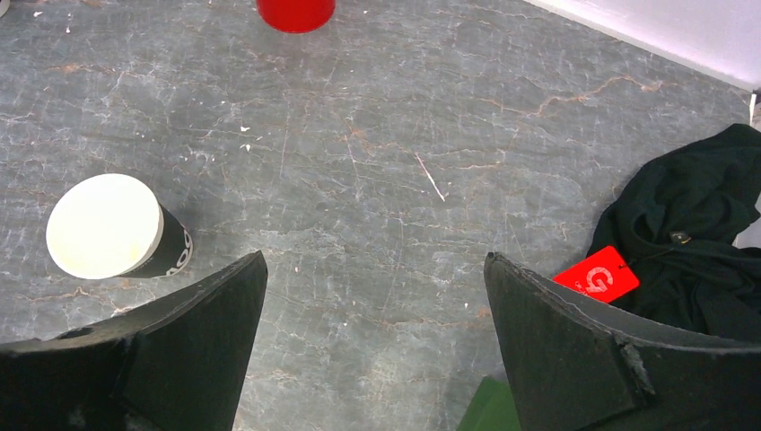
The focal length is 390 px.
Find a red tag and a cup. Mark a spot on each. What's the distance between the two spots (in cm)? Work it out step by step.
Red tag: at (600, 277), depth ≈ 41.7 cm
Cup: at (115, 235), depth ≈ 31.7 cm
Offset across the image ≈ 46.0 cm
Depth offset = 41.7 − 31.7 = 10.0 cm
Total distance = √(offset across the image² + depth offset²) = √(46.0² + 10.0²) = 47.1 cm
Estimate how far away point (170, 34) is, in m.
0.497
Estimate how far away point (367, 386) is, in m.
0.397
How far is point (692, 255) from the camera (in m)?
0.395
